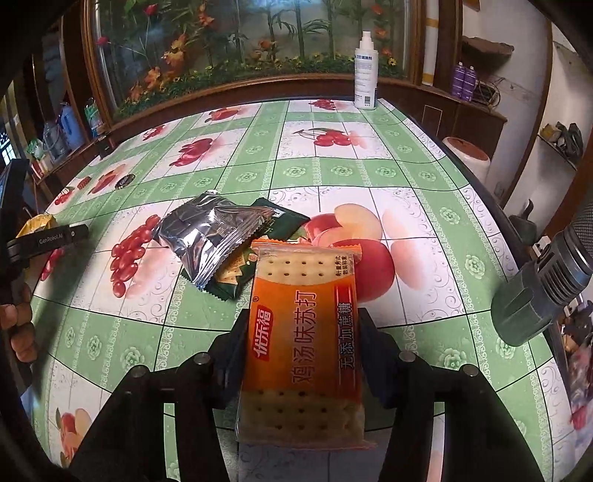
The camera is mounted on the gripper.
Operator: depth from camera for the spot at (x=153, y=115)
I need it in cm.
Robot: Estimated at 88.1 cm.
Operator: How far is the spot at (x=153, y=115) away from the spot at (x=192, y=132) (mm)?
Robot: 971 mm or so.
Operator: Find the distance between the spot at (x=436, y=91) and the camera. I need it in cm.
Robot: Close to 81.6 cm.
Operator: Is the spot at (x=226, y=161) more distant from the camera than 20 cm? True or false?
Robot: true
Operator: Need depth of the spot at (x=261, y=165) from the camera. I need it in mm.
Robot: 240 mm or so.
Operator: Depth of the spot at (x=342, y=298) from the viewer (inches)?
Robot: It's roughly 4.4 in from the lens.
